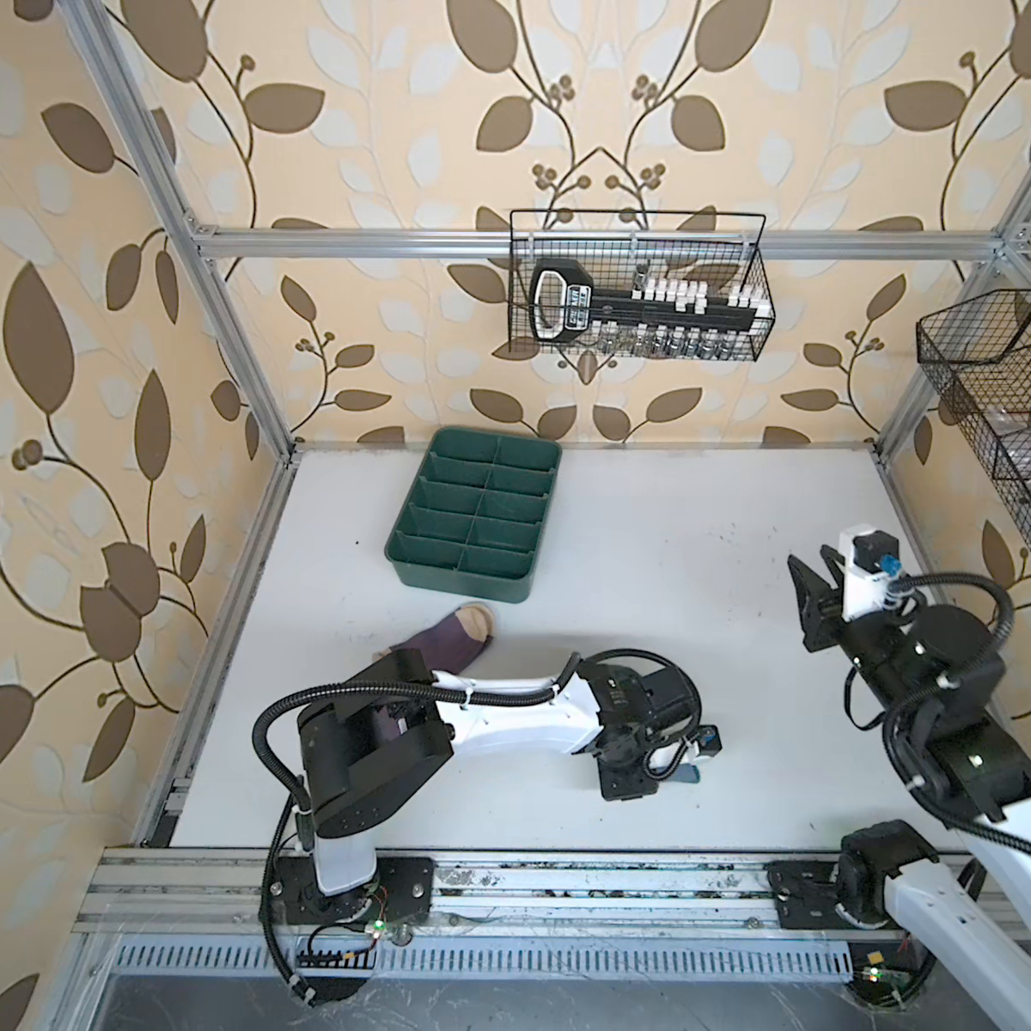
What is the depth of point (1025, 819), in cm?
48.7
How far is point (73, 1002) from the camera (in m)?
0.689
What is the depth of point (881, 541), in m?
0.579
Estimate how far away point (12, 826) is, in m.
0.652
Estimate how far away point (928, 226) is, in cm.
92.3
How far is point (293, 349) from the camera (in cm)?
109.2
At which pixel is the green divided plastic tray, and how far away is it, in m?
(472, 515), 1.038 m
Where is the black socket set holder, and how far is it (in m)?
(655, 315), 0.847 m
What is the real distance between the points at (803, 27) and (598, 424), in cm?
66.5
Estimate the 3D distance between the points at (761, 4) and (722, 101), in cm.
10.1
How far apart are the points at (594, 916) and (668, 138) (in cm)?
97.8
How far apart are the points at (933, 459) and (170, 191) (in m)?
1.298
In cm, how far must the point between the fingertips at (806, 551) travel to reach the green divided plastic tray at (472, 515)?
52.8
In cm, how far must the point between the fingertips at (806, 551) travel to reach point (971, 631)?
20.6
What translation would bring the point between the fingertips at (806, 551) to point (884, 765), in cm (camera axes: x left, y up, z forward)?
-0.2, -17.6, -16.1
